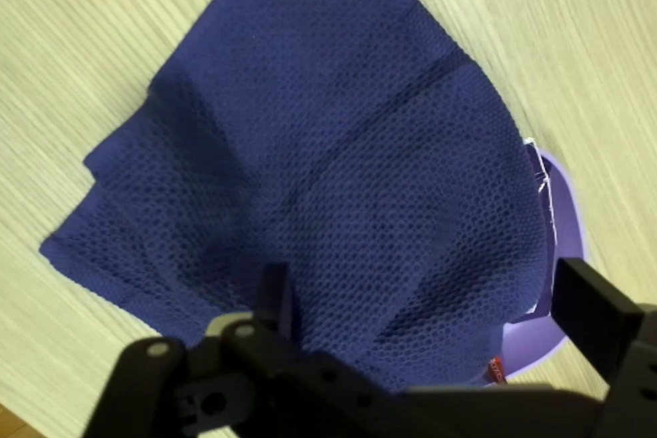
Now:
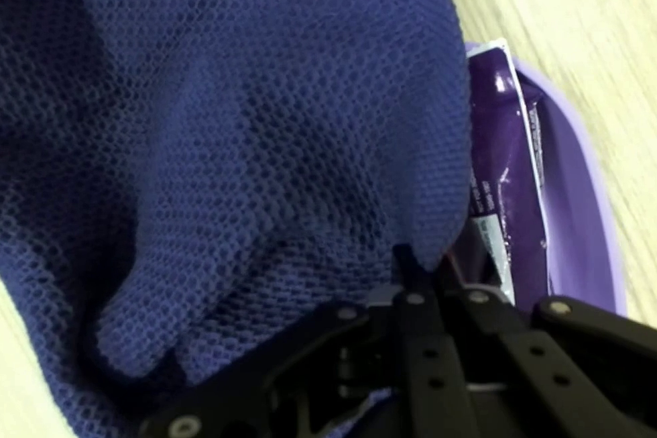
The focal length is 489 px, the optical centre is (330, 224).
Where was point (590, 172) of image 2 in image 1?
[573, 202]
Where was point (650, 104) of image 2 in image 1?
[589, 148]
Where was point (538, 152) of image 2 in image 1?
[550, 198]
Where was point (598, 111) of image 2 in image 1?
[563, 155]
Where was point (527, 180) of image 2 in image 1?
[547, 215]
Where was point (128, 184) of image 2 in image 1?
[277, 252]
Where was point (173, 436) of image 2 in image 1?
on the gripper
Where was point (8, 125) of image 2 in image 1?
[213, 239]
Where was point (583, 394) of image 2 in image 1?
on the gripper
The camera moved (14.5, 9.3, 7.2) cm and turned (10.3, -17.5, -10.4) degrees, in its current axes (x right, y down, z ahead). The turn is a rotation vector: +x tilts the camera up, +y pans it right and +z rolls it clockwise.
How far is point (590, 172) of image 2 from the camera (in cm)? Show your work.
Match in image 1: (573, 202)
Lens distortion: small
Without the rotation = (573, 202) rotated by (-10.3, 17.5, 10.4) degrees = (799, 369)
Parallax in x = 799 - 590 = 209 px
Pixels from centre = 799 - 330 = 469 px
Depth = (focal length * move right - pixels from centre * move ahead) / parallax = (489 * 14.5 - 469 * 7.2) / 209 = (7090.5 - 3376.8) / 209 = 3713.7 / 209 = 17.8 cm
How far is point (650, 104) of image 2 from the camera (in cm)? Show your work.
Match in image 1: (589, 148)
Lens distortion: small
Without the rotation = (589, 148) rotated by (-10.3, 17.5, 10.4) degrees = (828, 305)
Parallax in y = 305 - 104 = 201 px
Pixels from centre = 305 - 224 = 81 px
Depth = (focal length * move down - pixels from centre * move ahead) / parallax = (489 * 9.3 - 81 * 7.2) / 201 = (4547.7 - 583.2) / 201 = 3964.5 / 201 = 19.7 cm
